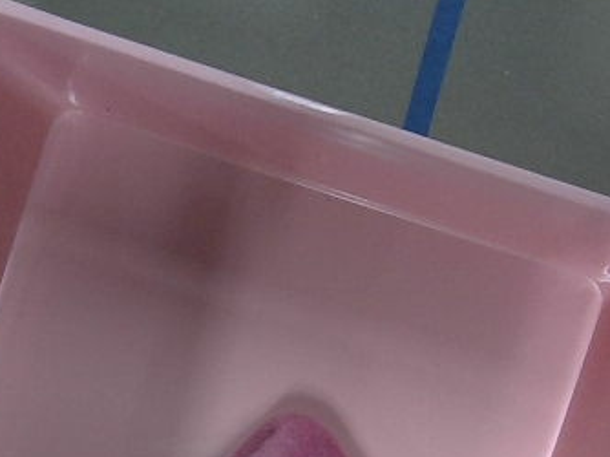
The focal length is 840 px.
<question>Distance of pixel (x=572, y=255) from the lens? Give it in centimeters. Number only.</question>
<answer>30.0</answer>
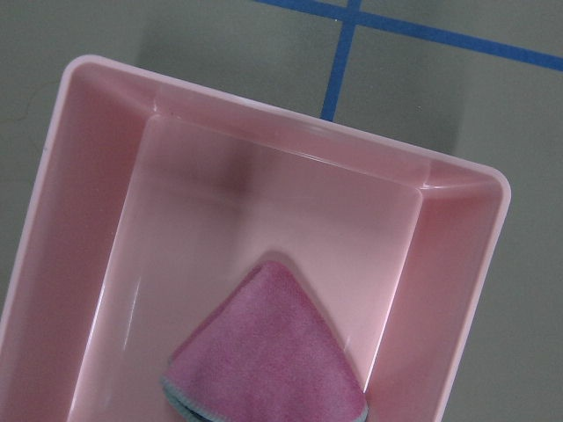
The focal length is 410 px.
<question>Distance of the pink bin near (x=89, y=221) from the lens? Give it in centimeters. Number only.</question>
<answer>27.1</answer>
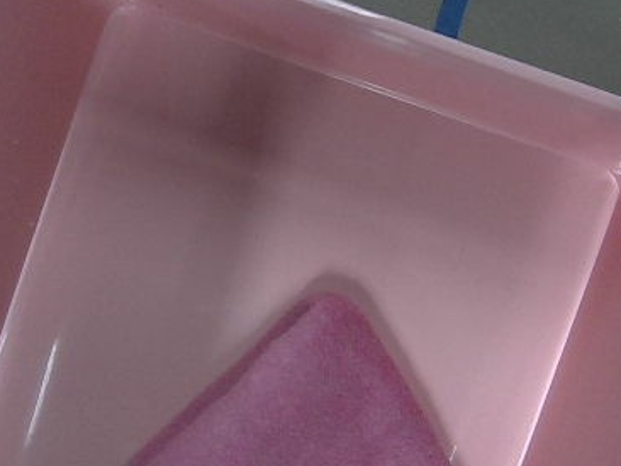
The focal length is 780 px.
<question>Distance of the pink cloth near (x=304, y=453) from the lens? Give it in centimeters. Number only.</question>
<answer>30.0</answer>
